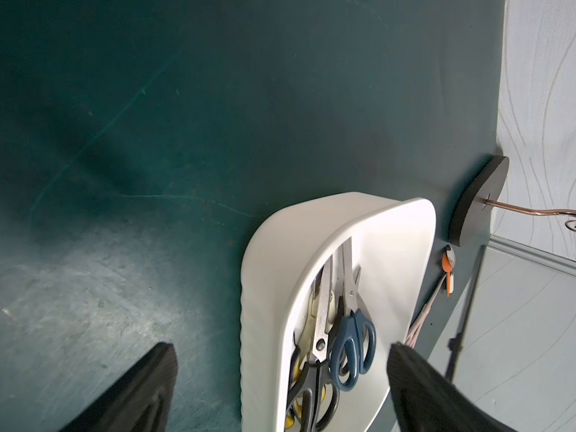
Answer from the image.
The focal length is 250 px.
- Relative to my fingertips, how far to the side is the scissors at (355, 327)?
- Approximately 6.7 centimetres right.
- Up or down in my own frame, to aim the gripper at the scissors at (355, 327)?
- Shift down.
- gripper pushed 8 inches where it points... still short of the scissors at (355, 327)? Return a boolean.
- false
